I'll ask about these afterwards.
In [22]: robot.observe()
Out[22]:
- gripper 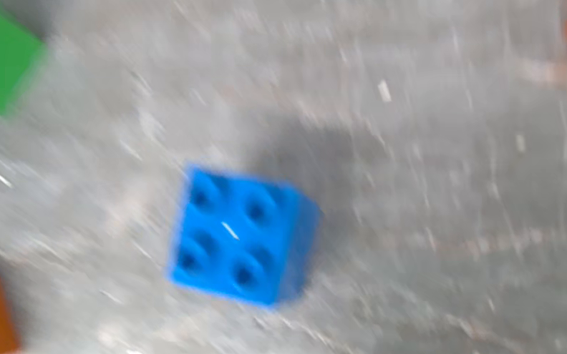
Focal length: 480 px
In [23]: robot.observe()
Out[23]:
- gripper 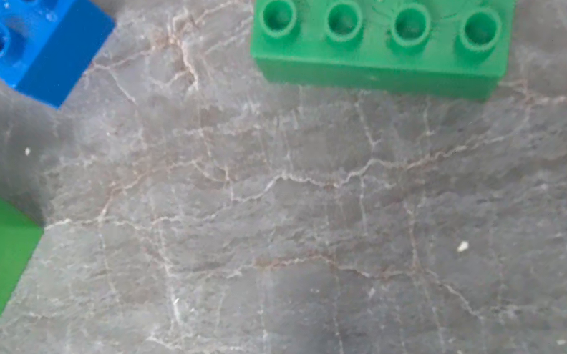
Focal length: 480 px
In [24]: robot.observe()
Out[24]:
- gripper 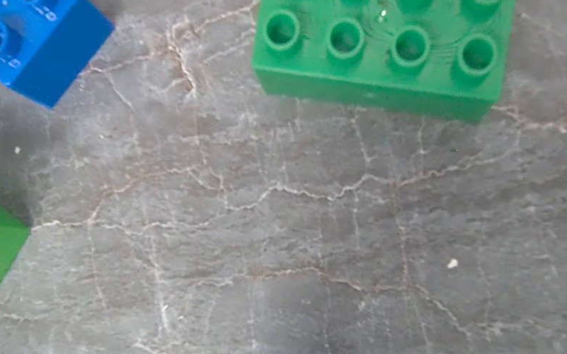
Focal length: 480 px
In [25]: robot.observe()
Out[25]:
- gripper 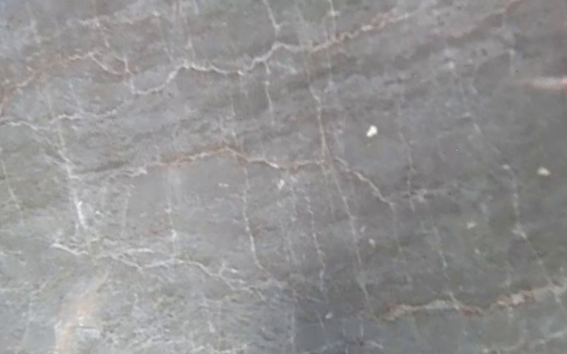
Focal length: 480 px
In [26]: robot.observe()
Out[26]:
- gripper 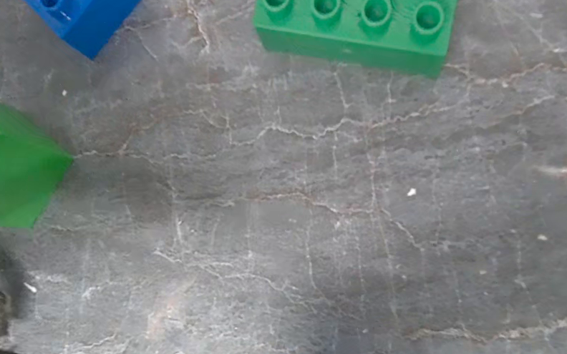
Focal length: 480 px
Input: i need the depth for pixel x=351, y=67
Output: 181 mm.
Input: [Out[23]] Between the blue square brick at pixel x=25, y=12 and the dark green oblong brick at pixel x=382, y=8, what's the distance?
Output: 96 mm.
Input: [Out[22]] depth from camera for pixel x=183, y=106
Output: 184 mm.
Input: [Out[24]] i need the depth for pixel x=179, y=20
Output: 158 mm.
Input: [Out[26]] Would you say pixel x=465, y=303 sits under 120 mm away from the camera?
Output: No.
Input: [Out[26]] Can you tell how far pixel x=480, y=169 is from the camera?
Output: 167 mm.
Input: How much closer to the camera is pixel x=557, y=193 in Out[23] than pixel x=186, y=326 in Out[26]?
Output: 48 mm.
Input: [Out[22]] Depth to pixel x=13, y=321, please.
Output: 188 mm.
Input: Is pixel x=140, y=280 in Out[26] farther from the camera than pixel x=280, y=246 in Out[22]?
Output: Yes.
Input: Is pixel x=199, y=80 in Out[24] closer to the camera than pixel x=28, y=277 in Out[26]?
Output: Yes.
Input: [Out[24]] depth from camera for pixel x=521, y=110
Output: 138 mm.
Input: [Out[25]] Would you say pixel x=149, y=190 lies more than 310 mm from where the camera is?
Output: No.
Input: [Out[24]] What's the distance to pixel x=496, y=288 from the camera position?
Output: 131 mm.
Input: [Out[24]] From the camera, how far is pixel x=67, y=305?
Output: 149 mm.
